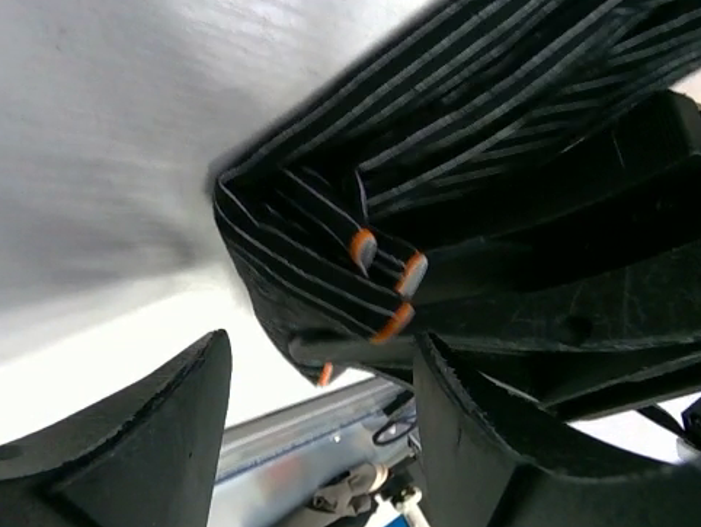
Prompt: Find the distance between the spot at 550,329 and the camera. (in millimetres)
Response: 151

Prompt: Determine the additional camera distance of the spot at 386,436 over the spot at 562,117. (in millimetres)
Response: 525

Prompt: Which has the lower depth value, the spot at 198,77 or the spot at 31,377?
Response: spot at 198,77

Prompt: which one is more distant the spot at 131,182 or the spot at 338,433
Response: spot at 338,433

Prompt: Give the 3D distance separating the spot at 550,329 and the spot at 198,77. (in millimetres)
Response: 106

